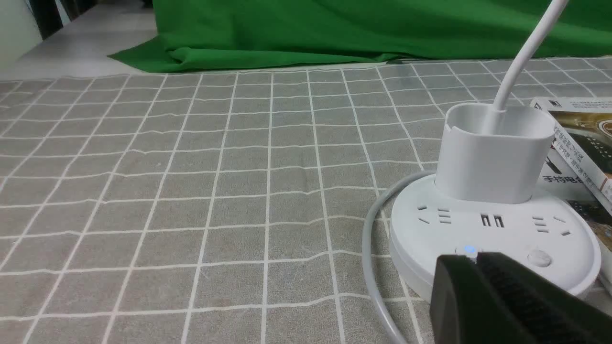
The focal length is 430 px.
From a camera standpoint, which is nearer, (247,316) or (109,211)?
(247,316)

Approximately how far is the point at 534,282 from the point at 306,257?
0.717 feet

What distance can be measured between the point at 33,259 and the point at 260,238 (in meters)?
0.165

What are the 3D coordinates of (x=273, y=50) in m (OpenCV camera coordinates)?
(-0.050, -0.183, 0.624)

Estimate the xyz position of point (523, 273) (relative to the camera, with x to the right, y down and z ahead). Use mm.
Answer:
(53, 24, 107)

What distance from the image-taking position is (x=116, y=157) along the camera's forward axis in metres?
0.427

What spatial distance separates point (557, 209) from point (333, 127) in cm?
23.0

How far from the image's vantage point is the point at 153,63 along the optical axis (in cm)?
62.3

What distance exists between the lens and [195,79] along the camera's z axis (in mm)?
580

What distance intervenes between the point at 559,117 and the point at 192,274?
34.2 centimetres

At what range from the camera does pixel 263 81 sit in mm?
568

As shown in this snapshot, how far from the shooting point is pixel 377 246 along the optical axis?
318 millimetres

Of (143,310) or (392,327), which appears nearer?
(392,327)

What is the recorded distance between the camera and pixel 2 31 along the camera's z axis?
90.2 cm

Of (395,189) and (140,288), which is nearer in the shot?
(140,288)

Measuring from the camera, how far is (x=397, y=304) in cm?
27.7

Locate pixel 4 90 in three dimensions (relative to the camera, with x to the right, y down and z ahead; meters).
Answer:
(-0.400, -0.115, 0.570)

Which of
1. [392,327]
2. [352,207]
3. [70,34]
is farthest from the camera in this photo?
[70,34]

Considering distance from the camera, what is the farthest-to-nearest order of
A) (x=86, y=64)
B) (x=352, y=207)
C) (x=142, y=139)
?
1. (x=86, y=64)
2. (x=142, y=139)
3. (x=352, y=207)

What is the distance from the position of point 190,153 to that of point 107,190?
0.275ft

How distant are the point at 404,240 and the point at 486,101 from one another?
288 mm

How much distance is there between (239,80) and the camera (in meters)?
0.573

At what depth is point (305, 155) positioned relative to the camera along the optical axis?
1.382 ft
